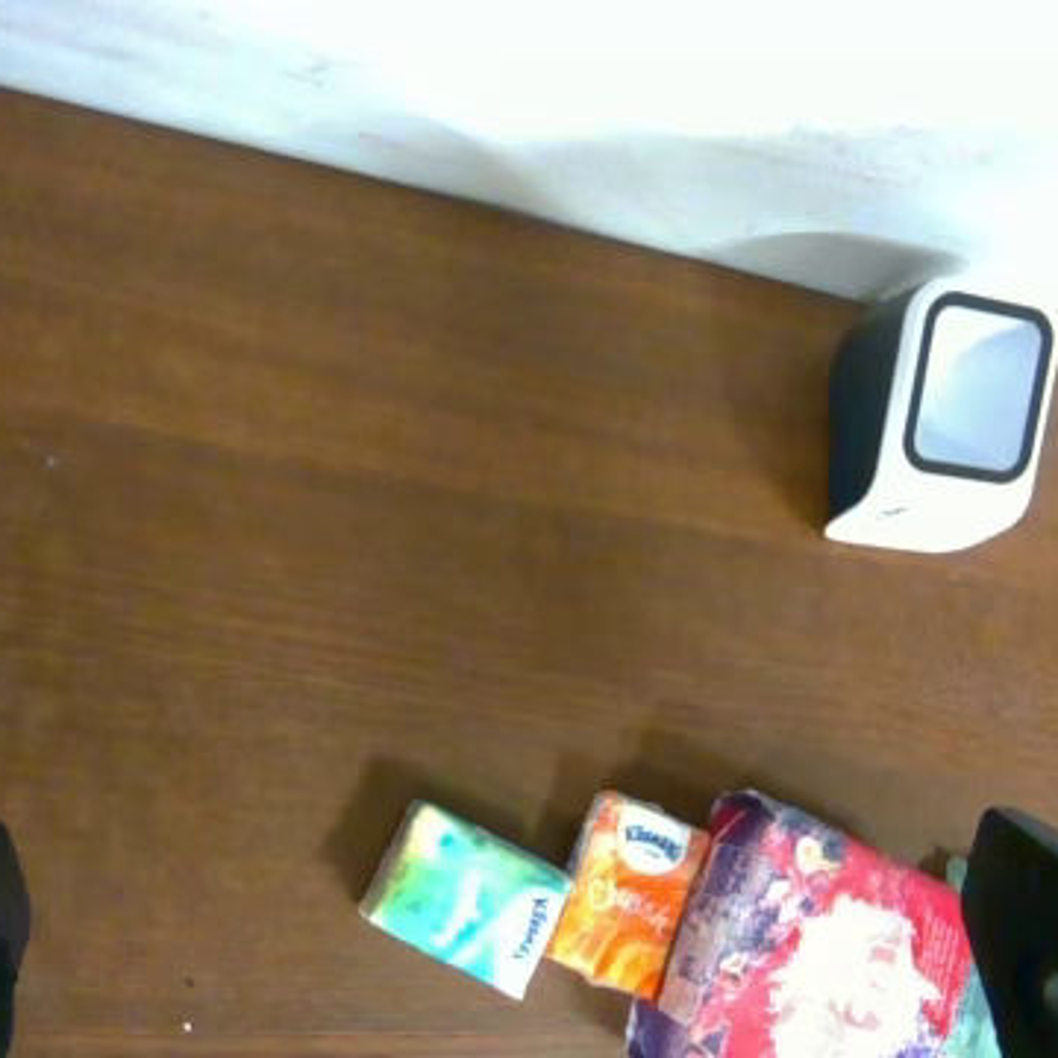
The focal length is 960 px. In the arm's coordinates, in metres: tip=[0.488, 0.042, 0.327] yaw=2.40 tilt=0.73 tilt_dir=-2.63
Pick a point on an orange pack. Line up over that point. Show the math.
Orange pack: pixel (639, 853)
Where the gripper would land: (290, 780)
Gap right in the image ≈ 0.151 m
Gap up in the image ≈ -0.030 m
Image right, in the arm's axes = (cos(yaw), sin(yaw)) = (cos(2.40), sin(2.40)) = (-0.737, 0.675)
Image up, in the arm's axes = (-sin(yaw), cos(yaw)) = (-0.675, -0.737)
Move = gap right × image right + gap up × image up = 0.151 × (-0.737, 0.675) + (-0.030) × (-0.675, -0.737) = (-0.091, 0.124) m
Target = tip + move = (0.488, 0.042) + (-0.091, 0.124) = (0.397, 0.166) m
Distance to move = √((-0.091)² + 0.124²) = 0.154 m
Already lined up (within 0.02 m)? 0.154 ≥ 0.02, so no
